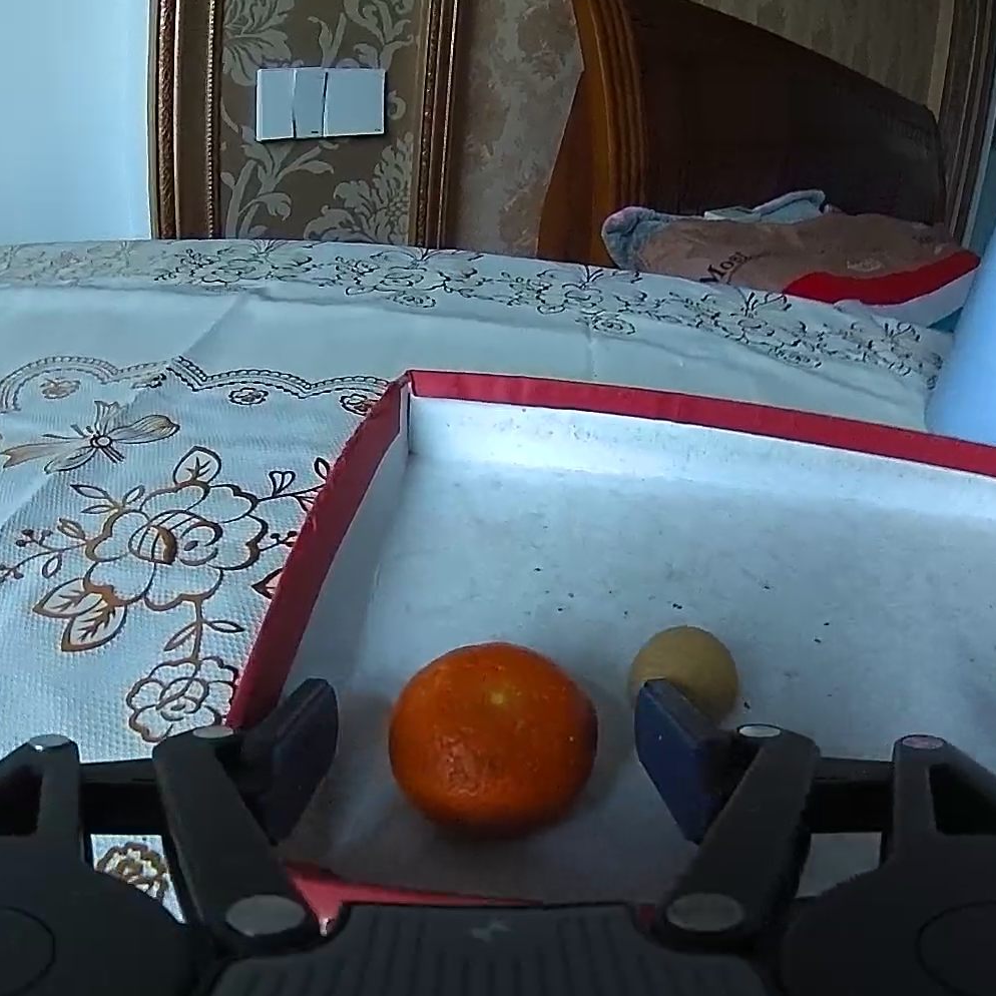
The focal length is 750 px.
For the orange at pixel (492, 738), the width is 4.3 cm.
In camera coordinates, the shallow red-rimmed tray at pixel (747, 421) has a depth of 27.1 cm.
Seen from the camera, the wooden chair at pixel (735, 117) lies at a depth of 118.7 cm.
